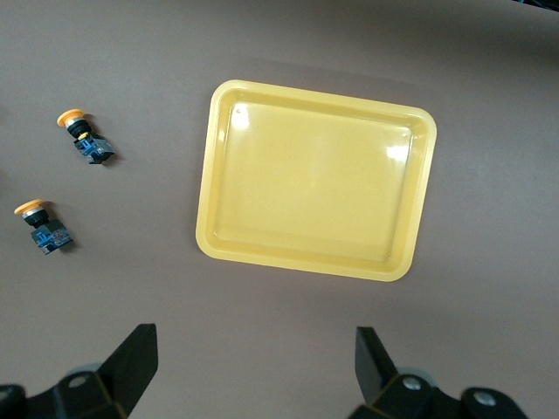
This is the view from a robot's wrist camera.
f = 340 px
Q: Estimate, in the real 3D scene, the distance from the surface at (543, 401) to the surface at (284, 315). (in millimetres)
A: 474
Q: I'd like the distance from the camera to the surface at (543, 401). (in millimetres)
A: 580
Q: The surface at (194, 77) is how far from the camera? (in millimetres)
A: 510
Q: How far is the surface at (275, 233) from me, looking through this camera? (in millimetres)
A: 539
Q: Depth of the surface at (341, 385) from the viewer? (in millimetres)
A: 571
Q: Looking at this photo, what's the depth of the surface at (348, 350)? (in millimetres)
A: 564
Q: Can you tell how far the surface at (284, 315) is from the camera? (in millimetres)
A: 556
